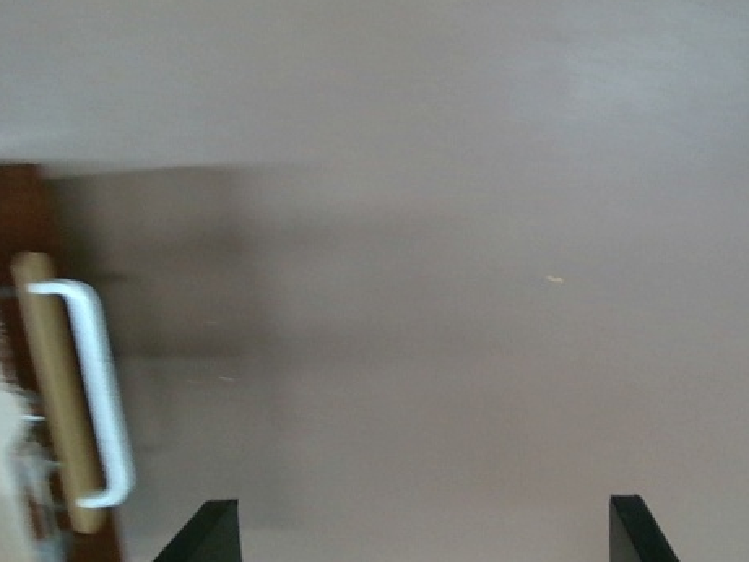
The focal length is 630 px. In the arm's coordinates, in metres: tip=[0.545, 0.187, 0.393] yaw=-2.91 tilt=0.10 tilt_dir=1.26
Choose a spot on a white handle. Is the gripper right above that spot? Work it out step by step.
White handle: pixel (82, 301)
Where the gripper would land: (473, 256)
Gap right in the picture ~ -0.269 m
Gap up in the picture ~ -0.007 m
Picture right, in the arm's axes = (cos(yaw), sin(yaw)) = (cos(-2.91), sin(-2.91)) = (-0.973, -0.230)
Picture up, in the arm's axes = (-sin(yaw), cos(yaw)) = (0.230, -0.973)
Move = gap right * picture right + gap up * picture up = -0.269 * (-0.973, -0.230) + (-0.007) * (0.230, -0.973) = (0.260, 0.069) m
New position = tip + move = (0.545, 0.187) + (0.260, 0.069) = (0.805, 0.256) m
Distance to move = sqrt(0.260**2 + 0.069**2) = 0.269 m
Lined up (within 0.02 m)? 0.269 >= 0.02, so no
